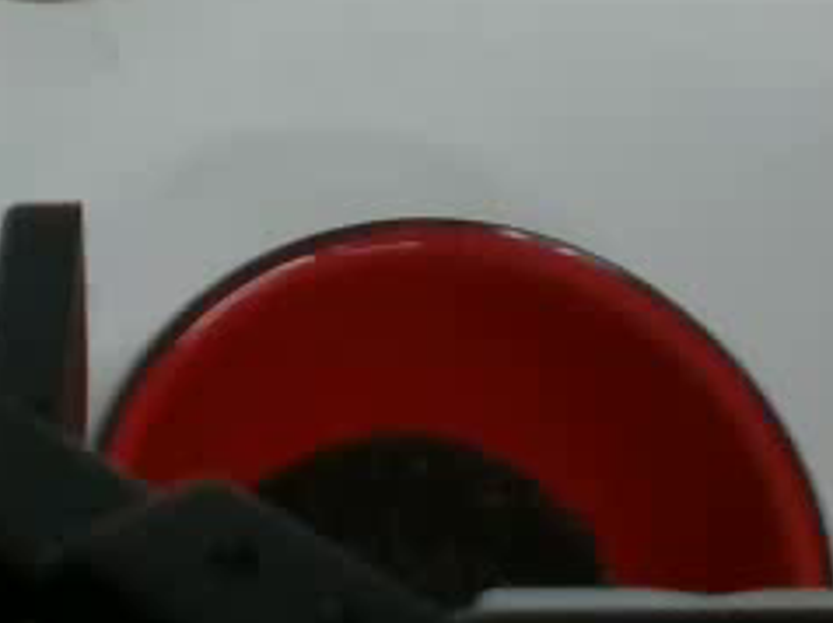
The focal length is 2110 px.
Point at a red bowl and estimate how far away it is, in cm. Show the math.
Position in the image: (488, 365)
Edges: (110, 411), (775, 411)
Span in pixels = 775 - 110 = 665 px
Actual span ≈ 13.9 cm
Distance from the camera = focal length * actual span / span in pixels = 2110 * 13.9 / 665 = 44.1 cm
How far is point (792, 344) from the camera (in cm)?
51.8
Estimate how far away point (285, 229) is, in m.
0.535
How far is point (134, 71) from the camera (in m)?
0.560
